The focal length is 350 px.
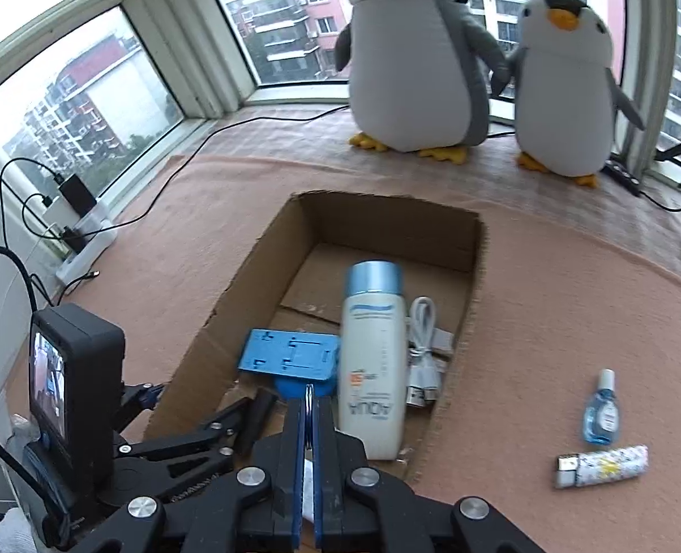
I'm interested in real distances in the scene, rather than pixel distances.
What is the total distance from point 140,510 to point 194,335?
27.8cm

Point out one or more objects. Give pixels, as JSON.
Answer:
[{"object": "thin metal ring", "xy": [309, 395]}]

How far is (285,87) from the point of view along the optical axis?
1.954 ft

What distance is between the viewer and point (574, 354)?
224 mm

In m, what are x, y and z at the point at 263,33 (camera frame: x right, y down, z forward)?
(-0.126, -0.453, 0.518)

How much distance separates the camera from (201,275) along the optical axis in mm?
360

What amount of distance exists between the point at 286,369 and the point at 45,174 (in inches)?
19.76

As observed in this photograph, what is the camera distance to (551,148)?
0.32 m

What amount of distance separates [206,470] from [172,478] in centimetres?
2.1

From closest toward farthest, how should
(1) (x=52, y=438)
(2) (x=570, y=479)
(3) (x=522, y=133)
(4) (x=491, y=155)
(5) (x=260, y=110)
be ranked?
(1) (x=52, y=438)
(2) (x=570, y=479)
(3) (x=522, y=133)
(4) (x=491, y=155)
(5) (x=260, y=110)

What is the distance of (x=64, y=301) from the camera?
0.41 meters

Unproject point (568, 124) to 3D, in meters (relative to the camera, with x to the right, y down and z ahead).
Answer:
(0.241, -0.165, 0.285)

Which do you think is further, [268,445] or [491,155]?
[491,155]

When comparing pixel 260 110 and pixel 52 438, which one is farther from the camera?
pixel 260 110

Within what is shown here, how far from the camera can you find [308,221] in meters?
0.32

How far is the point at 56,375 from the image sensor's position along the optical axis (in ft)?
0.38

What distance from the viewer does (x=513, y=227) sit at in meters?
0.31

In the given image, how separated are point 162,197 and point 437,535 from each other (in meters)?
0.56
